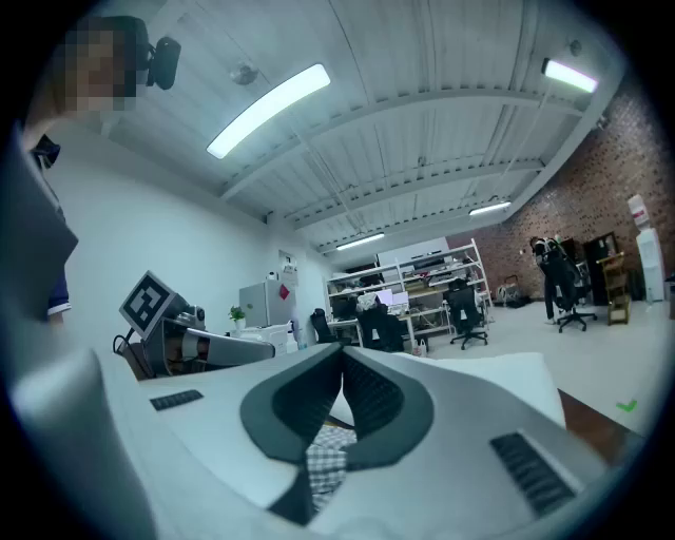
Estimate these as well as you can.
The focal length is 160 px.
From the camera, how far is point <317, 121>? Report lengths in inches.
50.6 inches
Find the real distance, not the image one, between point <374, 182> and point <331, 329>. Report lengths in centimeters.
325.4 centimeters
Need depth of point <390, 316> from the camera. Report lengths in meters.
2.292 meters
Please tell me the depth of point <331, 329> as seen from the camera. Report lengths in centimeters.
371.0 centimeters
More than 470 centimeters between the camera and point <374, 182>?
No
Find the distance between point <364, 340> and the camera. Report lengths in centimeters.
235.0 centimeters
